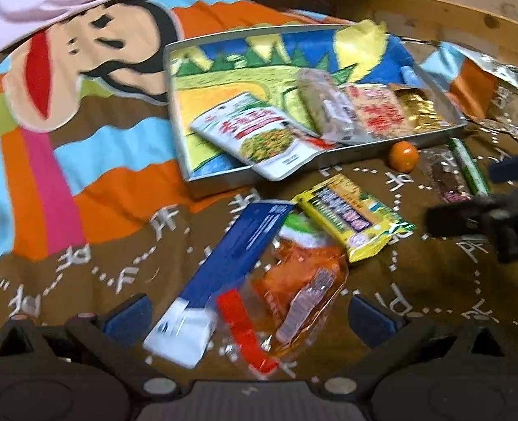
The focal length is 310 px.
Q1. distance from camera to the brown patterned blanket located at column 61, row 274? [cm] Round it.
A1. 22

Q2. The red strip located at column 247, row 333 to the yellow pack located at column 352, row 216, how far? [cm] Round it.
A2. 12

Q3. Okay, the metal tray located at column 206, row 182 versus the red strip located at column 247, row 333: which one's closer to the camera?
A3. red strip

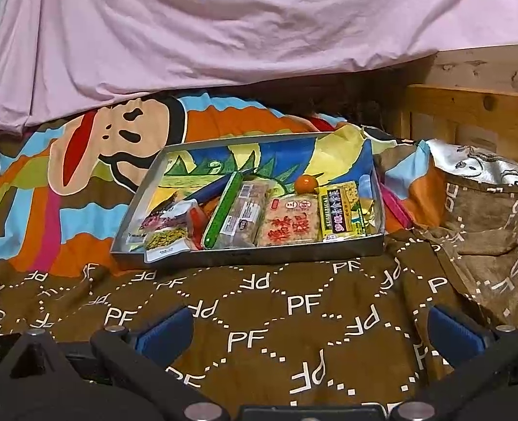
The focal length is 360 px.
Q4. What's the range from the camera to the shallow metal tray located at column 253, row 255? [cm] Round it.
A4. 42

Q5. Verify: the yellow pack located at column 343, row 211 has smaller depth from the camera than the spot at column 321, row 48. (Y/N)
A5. Y

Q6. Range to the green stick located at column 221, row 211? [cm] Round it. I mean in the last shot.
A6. 47

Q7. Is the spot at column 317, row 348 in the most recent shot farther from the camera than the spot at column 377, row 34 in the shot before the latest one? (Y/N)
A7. N

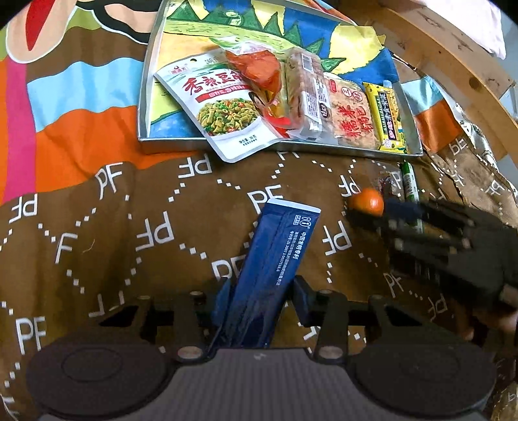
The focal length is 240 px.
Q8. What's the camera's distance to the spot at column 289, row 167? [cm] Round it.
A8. 23

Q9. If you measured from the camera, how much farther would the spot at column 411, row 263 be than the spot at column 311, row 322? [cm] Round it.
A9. 3

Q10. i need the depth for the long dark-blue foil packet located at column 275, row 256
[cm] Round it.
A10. 14

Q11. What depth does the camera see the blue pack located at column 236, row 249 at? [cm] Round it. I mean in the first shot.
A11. 24

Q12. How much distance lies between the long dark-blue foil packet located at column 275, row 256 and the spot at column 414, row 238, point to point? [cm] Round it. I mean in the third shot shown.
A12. 10

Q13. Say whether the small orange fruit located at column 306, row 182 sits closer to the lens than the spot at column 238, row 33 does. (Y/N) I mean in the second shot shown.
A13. Y

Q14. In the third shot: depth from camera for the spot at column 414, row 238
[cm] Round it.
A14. 14

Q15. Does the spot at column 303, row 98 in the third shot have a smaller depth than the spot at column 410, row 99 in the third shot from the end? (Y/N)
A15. Y

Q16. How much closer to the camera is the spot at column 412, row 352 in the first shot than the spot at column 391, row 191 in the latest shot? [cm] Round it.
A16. 18

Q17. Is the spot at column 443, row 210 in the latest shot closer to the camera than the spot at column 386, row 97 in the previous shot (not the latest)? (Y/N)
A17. Y

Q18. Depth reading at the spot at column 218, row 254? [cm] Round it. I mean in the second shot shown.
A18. 43

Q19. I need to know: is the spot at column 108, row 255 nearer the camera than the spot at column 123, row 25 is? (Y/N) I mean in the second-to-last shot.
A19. Y

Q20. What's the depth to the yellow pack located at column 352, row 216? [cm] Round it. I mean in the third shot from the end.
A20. 23

